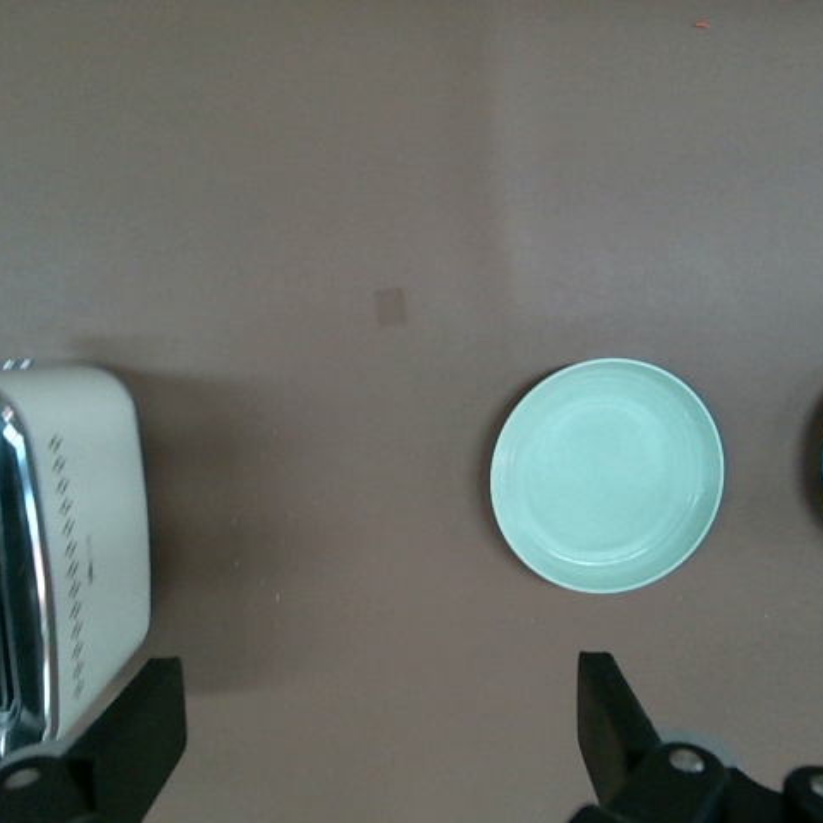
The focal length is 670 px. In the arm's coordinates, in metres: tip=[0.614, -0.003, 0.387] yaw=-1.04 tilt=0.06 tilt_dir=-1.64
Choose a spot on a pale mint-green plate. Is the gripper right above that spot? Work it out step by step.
Pale mint-green plate: pixel (606, 470)
Spot straight below the gripper: (391, 435)
Gap right in the picture ~ 0.182 m
Gap up in the picture ~ -0.034 m
Picture right, in the arm's axes = (cos(yaw), sin(yaw)) = (cos(-1.04), sin(-1.04)) = (0.506, -0.862)
Picture up, in the arm's axes = (-sin(yaw), cos(yaw)) = (0.862, 0.506)
Move = gap right * picture right + gap up * picture up = 0.182 * (0.506, -0.862) + (-0.034) * (0.862, 0.506) = (0.063, -0.174) m
Goal = tip + move = (0.614, -0.003) + (0.063, -0.174) = (0.677, -0.177) m
Length of the move = sqrt(0.063**2 + (-0.174)**2) = 0.185 m
Lined up (within 0.02 m)? 0.185 >= 0.02, so no
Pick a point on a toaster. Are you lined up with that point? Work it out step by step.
Toaster: pixel (12, 600)
Spot straight below the gripper: (391, 435)
Gap right in the picture ~ -0.216 m
Gap up in the picture ~ -0.062 m
Picture right, in the arm's axes = (cos(yaw), sin(yaw)) = (cos(-1.04), sin(-1.04)) = (0.506, -0.862)
Picture up, in the arm's axes = (-sin(yaw), cos(yaw)) = (0.862, 0.506)
Move = gap right * picture right + gap up * picture up = -0.216 * (0.506, -0.862) + (-0.062) * (0.862, 0.506) = (-0.163, 0.155) m
Goal = tip + move = (0.614, -0.003) + (-0.163, 0.155) = (0.451, 0.152) m
Length of the move = sqrt((-0.163)**2 + 0.155**2) = 0.225 m
Lined up (within 0.02 m)? 0.225 >= 0.02, so no
